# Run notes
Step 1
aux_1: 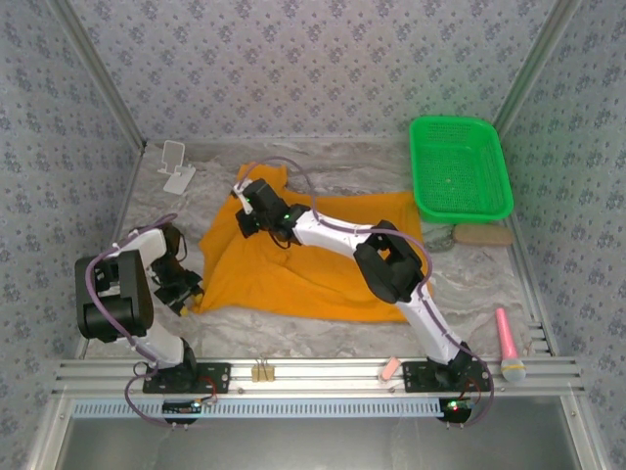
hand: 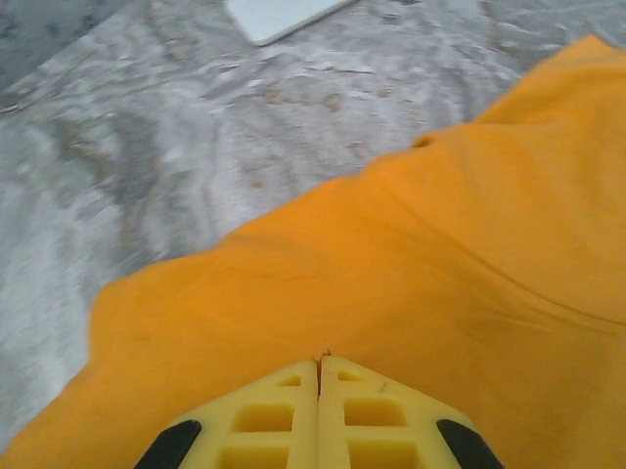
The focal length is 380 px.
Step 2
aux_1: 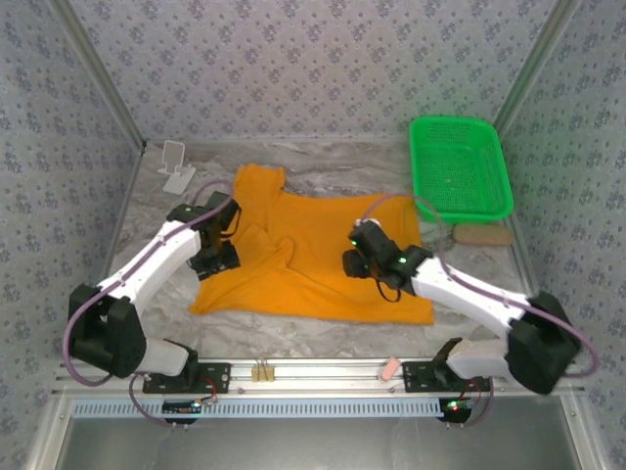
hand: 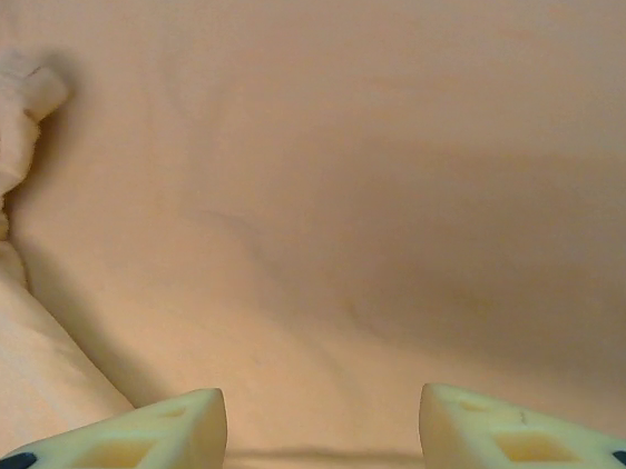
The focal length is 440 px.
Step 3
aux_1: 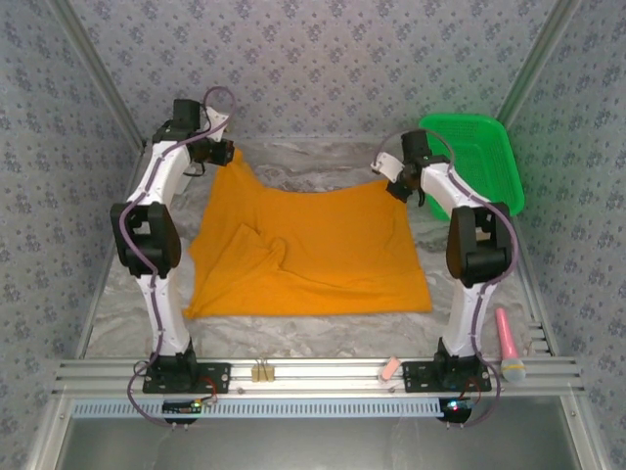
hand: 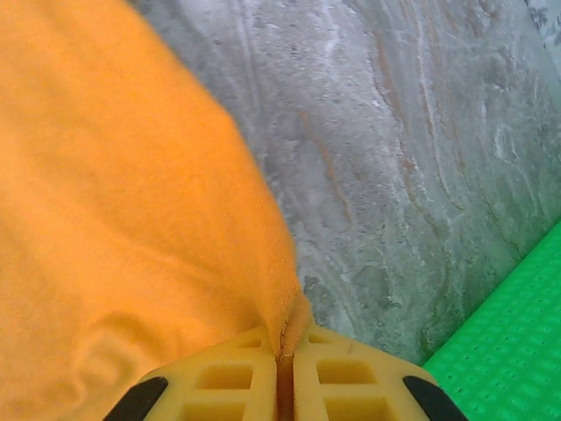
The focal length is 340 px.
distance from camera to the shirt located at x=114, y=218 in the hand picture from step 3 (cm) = 13.9
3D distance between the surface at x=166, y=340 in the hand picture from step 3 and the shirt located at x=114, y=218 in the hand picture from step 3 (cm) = 5.5
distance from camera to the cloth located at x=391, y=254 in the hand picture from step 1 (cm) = 17.5
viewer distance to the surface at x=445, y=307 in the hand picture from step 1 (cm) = 16.3
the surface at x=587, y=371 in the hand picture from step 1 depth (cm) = 14.6
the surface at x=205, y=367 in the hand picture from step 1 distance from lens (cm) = 17.4
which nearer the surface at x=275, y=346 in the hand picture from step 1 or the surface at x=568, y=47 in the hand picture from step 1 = surface at x=275, y=346 in the hand picture from step 1
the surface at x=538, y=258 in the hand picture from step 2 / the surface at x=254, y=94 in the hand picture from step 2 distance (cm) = 14.9
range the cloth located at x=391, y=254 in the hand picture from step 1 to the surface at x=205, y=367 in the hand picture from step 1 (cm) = 10.0
